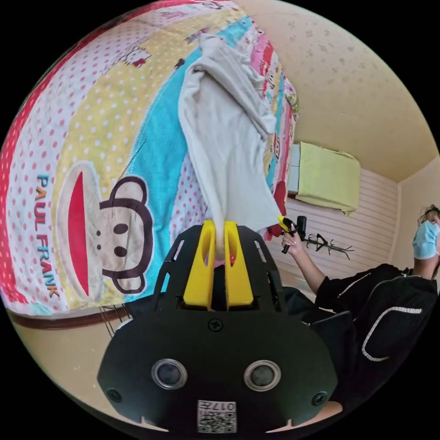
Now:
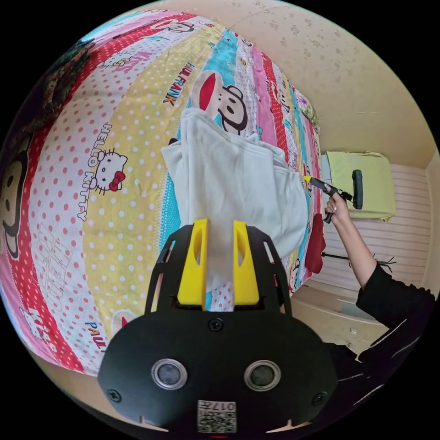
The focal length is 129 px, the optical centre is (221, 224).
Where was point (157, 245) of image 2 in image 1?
[146, 111]
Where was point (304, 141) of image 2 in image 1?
[280, 117]
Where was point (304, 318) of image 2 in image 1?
hidden
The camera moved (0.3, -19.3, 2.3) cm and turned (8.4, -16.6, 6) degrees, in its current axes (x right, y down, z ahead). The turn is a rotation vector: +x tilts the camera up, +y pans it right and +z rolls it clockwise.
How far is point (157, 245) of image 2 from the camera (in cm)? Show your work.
Same point in image 1: (146, 111)
Lens distortion: too large to triangulate
Depth ~ 18.9 cm
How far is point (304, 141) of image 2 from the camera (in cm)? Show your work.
Same point in image 1: (280, 117)
Lens distortion: too large to triangulate
Depth ~ 66.0 cm
